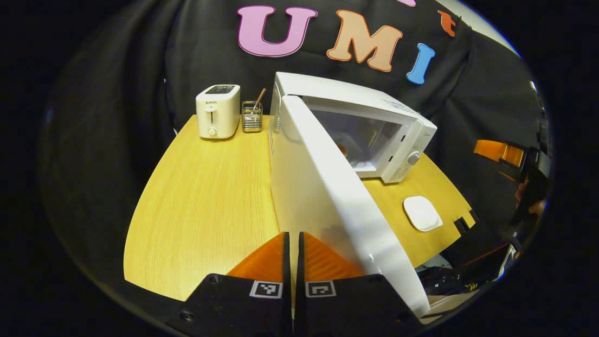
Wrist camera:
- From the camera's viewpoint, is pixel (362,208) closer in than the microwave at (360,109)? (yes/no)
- Yes
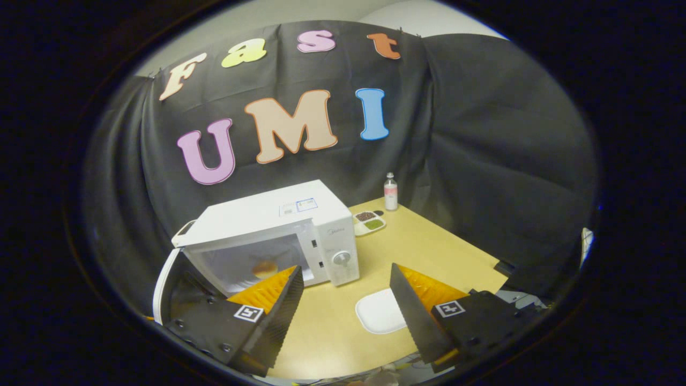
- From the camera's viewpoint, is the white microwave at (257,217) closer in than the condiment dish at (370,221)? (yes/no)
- Yes
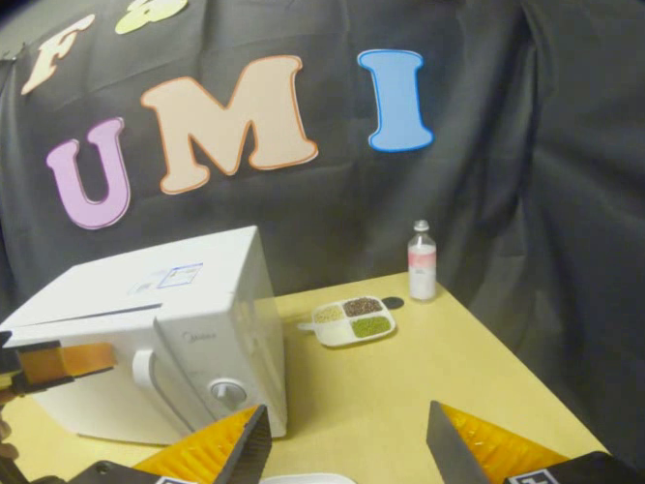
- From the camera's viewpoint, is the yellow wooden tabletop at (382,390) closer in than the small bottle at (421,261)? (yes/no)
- Yes
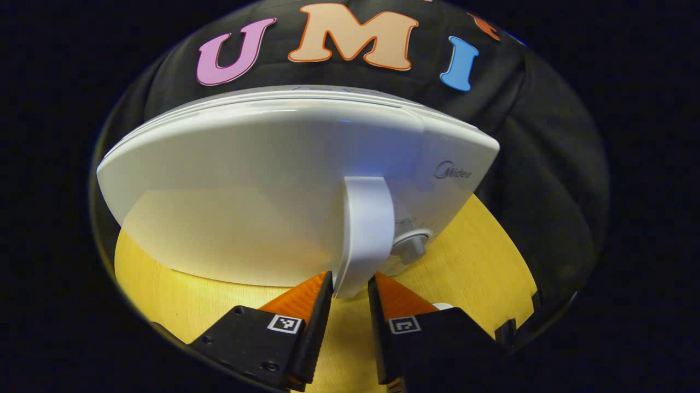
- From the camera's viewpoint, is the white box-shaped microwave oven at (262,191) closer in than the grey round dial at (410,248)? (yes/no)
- Yes
